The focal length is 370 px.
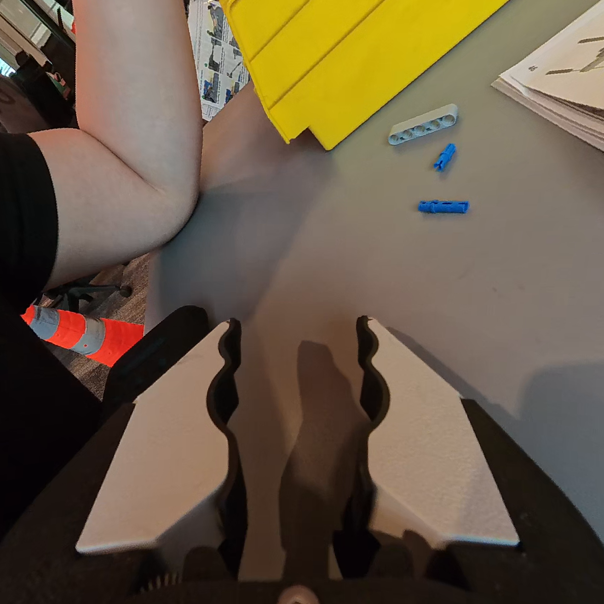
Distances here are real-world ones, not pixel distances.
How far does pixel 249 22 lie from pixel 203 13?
50.15 inches

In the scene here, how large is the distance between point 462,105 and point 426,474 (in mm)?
219

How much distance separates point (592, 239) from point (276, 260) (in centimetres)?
16.8

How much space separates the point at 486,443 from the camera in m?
0.077

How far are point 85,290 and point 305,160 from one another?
99.69 inches

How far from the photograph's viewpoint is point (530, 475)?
0.069 metres

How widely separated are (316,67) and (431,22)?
0.235 feet

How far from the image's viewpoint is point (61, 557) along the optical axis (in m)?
0.055

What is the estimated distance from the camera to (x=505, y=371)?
0.129 m

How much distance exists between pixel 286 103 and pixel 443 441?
233mm

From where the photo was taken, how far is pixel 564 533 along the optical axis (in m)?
0.058

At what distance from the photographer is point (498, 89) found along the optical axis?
21.2 cm

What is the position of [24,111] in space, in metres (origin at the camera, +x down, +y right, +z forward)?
(-1.237, -1.869, 2.718)

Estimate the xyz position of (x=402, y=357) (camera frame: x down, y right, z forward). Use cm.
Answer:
(1.7, 3.0, 10.7)

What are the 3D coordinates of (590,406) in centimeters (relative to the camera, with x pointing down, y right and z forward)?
(3.3, 8.8, 10.9)

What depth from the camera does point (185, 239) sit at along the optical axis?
0.363m

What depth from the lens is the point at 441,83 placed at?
0.247 m

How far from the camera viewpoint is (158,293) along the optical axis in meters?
0.339
